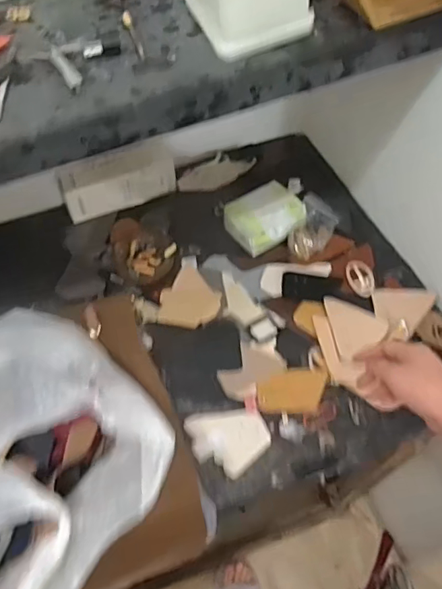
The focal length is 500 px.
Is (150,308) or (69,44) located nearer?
(69,44)

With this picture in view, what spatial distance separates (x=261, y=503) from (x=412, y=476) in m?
0.374

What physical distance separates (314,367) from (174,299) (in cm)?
24.9

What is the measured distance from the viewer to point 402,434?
0.729 m

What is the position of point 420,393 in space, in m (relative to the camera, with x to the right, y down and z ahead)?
(0.202, 0.100, 0.531)

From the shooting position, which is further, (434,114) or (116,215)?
(116,215)

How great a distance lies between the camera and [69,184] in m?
0.884

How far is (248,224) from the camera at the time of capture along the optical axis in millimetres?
854

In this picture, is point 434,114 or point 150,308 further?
point 150,308

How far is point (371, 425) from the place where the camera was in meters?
0.729

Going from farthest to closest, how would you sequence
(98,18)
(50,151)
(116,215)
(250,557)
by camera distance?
(250,557) > (116,215) > (98,18) > (50,151)

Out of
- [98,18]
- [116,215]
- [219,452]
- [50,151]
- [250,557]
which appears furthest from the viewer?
[250,557]

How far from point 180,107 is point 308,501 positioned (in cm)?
111.7

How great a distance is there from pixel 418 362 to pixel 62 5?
1.975 feet

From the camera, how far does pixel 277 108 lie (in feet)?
3.361

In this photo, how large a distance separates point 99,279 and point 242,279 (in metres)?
0.249

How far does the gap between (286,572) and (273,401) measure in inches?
30.21

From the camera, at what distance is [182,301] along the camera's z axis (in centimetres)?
83.4

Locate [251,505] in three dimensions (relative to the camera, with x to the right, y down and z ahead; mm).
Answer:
(76, 540, 1303)

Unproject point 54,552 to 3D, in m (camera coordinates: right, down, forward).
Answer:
(-0.140, 0.215, 0.412)

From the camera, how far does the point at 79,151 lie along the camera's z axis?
513 mm

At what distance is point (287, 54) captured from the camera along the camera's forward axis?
21.57 inches

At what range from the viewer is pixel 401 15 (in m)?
0.580
